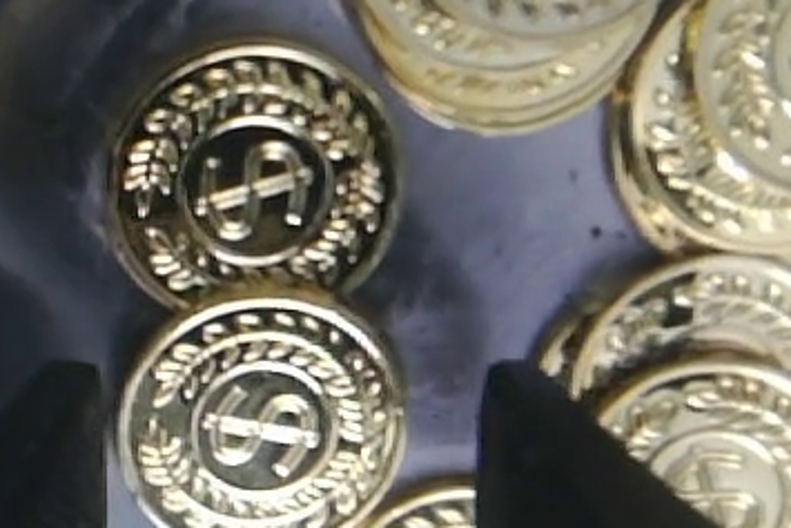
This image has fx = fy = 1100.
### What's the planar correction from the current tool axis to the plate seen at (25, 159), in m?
To line the gripper up with the plate seen at (25, 159) in its own frame, it should move 0.030 m left and 0.029 m up.

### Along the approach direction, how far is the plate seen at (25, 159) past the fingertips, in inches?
Only counting the approach direction, the plate seen at (25, 159) is forward of the fingertip plane by 0.5 in.

